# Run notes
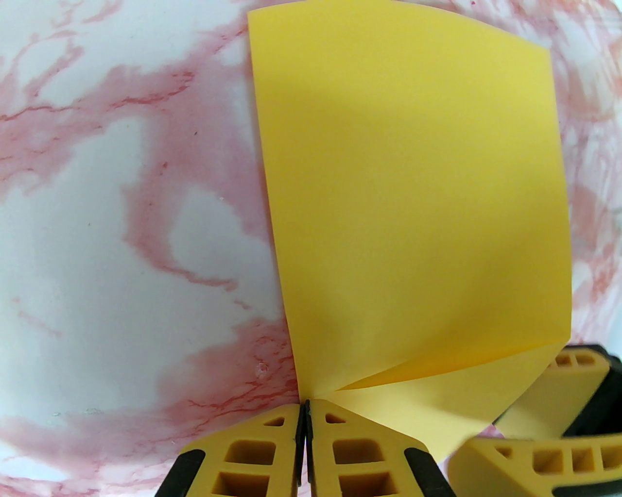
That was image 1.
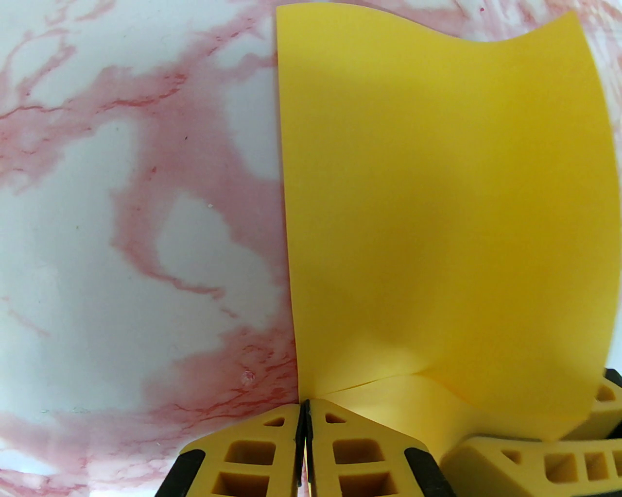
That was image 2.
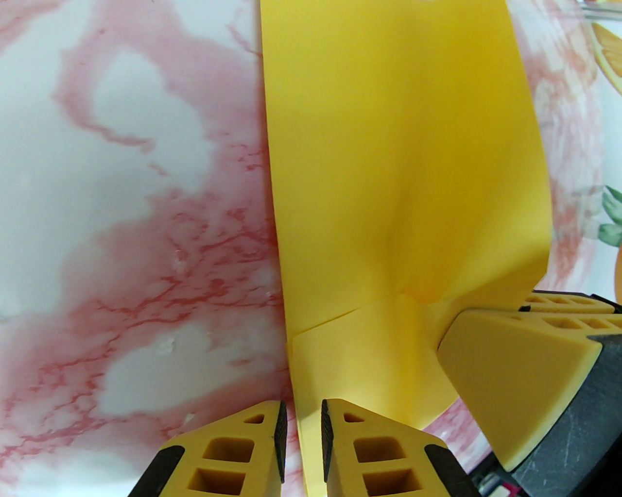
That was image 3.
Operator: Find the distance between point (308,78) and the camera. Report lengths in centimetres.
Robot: about 7.0 centimeters
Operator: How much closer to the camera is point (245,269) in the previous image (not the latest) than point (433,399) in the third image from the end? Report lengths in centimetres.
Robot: 3.1 centimeters
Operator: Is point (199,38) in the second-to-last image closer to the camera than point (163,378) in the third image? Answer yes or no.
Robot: yes
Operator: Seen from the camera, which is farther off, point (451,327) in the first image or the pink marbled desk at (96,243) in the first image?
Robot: point (451,327) in the first image
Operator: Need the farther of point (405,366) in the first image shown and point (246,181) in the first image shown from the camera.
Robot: point (405,366) in the first image shown
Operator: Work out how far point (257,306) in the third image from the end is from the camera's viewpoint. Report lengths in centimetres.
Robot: about 7.5 centimeters
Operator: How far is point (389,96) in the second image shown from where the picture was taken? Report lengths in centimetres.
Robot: about 6.8 centimeters
